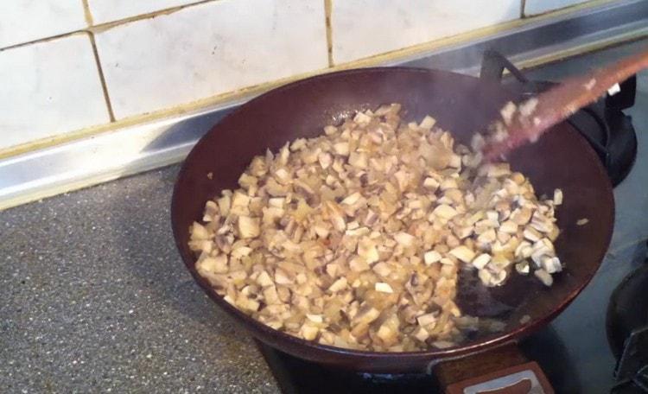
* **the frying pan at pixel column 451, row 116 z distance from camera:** 0.872 metres
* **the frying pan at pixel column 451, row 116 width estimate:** 0.280 metres
